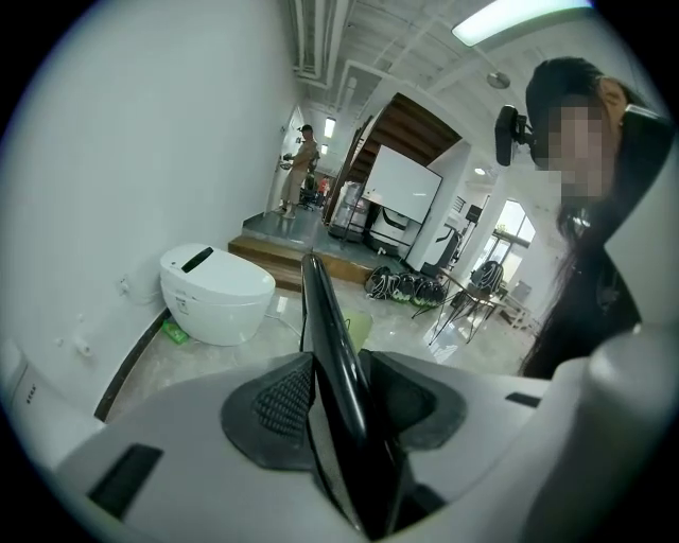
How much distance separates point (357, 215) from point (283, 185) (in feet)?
5.439

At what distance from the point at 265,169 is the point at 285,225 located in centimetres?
97.6

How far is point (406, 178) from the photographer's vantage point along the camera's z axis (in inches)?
89.26

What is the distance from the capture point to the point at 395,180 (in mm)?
2275

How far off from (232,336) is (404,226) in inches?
125.08

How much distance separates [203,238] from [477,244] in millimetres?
3775

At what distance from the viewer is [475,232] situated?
7.653 ft

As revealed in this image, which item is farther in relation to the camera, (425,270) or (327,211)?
(327,211)

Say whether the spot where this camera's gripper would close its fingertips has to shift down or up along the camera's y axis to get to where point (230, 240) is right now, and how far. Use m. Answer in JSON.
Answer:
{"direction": "up", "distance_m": 0.452}

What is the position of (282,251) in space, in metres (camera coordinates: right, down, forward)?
(-0.735, -0.271, 1.927)

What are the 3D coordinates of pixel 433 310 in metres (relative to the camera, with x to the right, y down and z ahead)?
(1.557, 0.624, 2.467)

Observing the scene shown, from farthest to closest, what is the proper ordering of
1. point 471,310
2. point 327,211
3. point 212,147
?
point 327,211 > point 471,310 > point 212,147

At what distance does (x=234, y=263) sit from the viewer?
89.0 centimetres

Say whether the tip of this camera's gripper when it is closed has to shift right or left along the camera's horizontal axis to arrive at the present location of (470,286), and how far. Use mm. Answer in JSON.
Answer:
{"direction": "right", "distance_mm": 1430}

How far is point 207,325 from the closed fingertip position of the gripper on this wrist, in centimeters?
100.5

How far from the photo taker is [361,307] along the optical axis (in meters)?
1.846

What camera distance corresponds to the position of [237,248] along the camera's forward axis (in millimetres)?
1693

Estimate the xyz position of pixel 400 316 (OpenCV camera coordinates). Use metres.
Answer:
(0.760, 0.556, 1.958)

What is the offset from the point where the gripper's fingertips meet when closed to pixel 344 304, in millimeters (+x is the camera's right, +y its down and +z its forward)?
(24, 301, 1668)

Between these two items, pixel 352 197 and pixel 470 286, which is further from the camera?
pixel 352 197

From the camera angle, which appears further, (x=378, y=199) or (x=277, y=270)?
(x=378, y=199)

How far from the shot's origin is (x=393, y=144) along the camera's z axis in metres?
2.331

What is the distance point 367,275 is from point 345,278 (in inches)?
12.66

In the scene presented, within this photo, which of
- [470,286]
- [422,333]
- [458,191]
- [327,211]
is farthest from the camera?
[327,211]

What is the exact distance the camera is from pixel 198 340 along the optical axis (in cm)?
80.4

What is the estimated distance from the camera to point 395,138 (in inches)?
87.94

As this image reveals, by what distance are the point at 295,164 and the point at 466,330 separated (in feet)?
14.270
